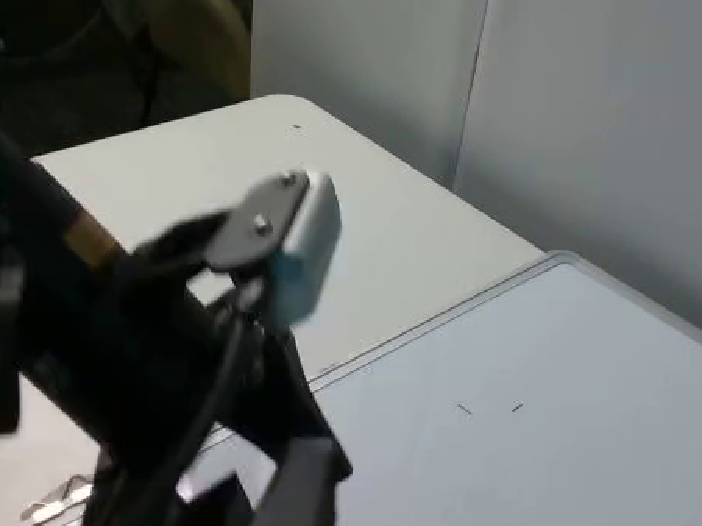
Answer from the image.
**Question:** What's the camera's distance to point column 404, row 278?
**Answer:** 0.846 m.

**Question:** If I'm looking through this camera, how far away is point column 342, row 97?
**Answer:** 1.155 m.

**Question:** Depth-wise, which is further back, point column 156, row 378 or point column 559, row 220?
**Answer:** Point column 559, row 220.

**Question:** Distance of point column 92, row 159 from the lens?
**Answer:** 0.960 m.

